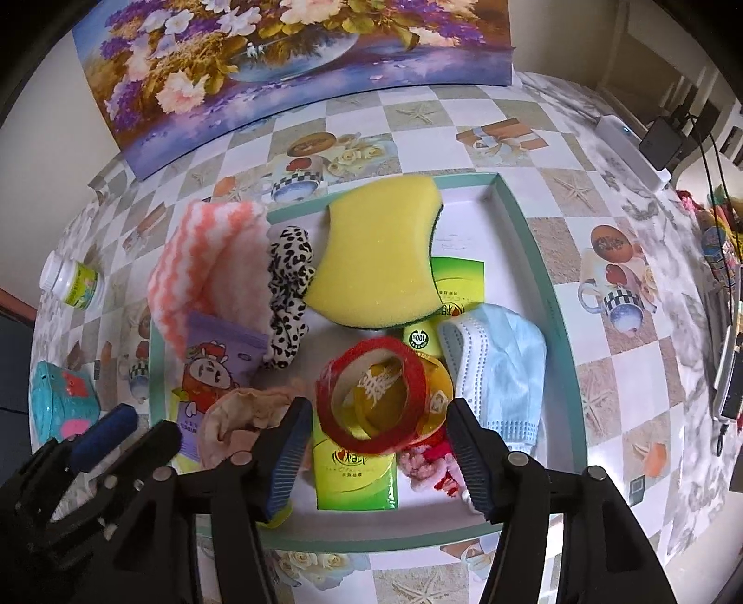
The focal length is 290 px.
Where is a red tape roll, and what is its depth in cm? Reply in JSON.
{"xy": [344, 372], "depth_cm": 11.5}
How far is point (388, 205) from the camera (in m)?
0.162
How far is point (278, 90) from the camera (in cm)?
25.8
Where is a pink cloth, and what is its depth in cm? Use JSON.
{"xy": [212, 265], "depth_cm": 15.0}
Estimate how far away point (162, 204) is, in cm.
27.4
